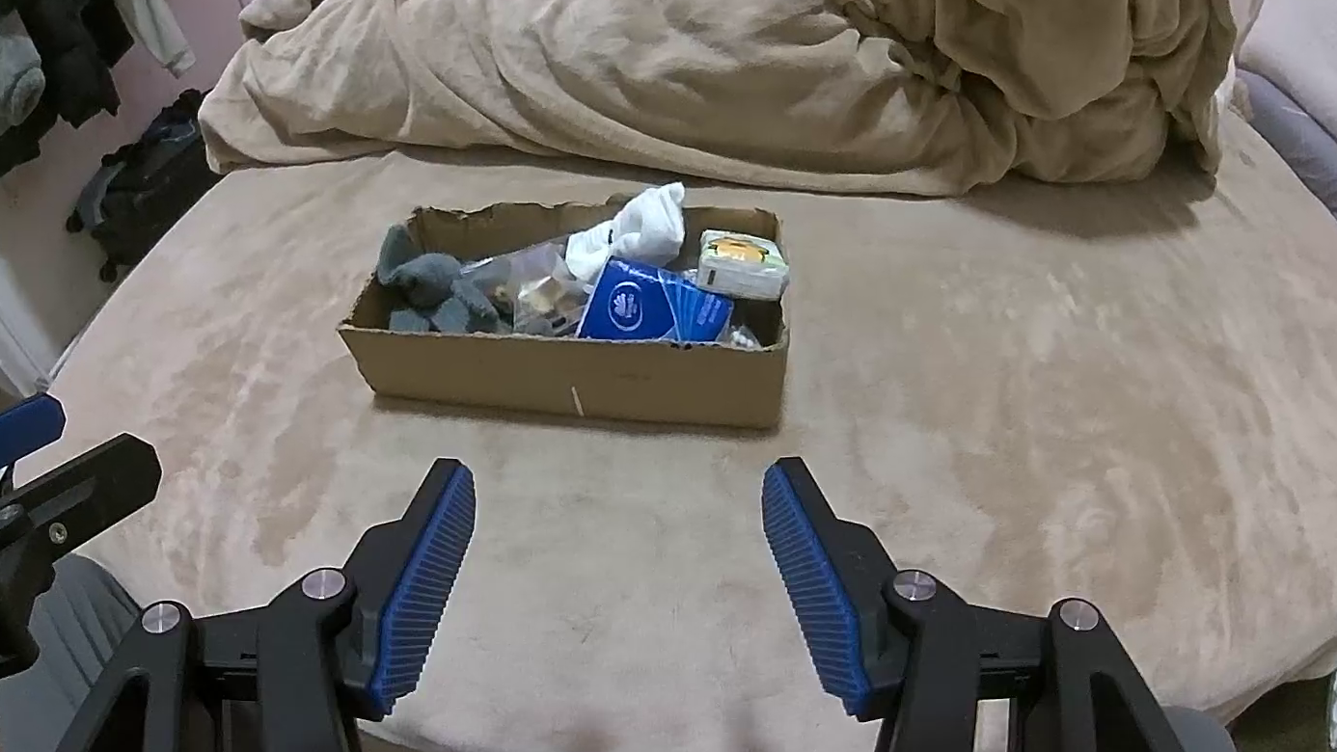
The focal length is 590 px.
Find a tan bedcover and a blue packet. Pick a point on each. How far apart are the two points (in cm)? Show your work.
Tan bedcover: at (1117, 396), depth ~ 29.5 cm
Blue packet: at (635, 305), depth ~ 31.5 cm
Difference in the image plane ~ 33.6 cm
Depth difference = 31.5 - 29.5 = 2.0 cm
Distance = sqrt(difference in the image plane**2 + depth difference**2) = sqrt(33.6**2 + 2.0**2) = 33.7 cm
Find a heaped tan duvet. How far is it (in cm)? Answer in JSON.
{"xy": [972, 5], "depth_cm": 38.6}
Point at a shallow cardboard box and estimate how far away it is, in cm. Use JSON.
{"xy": [677, 383], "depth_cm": 29.7}
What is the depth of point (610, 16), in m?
0.48
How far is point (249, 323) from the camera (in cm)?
43.4
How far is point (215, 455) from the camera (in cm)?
34.1
